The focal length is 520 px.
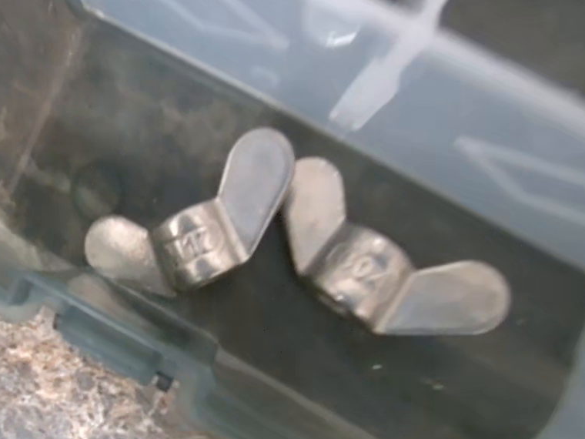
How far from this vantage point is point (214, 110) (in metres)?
0.138

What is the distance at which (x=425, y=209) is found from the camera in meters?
0.143

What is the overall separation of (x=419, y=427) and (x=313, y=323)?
1.38 inches

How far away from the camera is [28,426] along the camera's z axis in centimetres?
12.6

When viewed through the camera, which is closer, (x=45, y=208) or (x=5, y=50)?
(x=5, y=50)

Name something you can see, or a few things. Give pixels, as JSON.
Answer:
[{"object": "organiser box", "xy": [322, 433]}]

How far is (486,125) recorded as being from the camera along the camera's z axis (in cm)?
10.0

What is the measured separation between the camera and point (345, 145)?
140 mm

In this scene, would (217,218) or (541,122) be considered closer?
(541,122)

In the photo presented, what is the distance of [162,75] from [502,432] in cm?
11.7

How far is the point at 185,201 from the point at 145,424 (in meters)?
0.057

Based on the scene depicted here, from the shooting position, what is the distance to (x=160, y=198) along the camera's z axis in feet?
0.443

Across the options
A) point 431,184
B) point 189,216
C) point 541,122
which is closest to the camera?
point 541,122

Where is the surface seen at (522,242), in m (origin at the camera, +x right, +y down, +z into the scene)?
(0.051, 0.006, 0.145)

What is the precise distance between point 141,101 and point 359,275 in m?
0.068

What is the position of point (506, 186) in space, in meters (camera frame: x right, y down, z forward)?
(0.039, -0.005, 0.121)

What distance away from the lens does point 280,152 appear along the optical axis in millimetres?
122

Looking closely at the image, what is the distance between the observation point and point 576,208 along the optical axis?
0.115 m
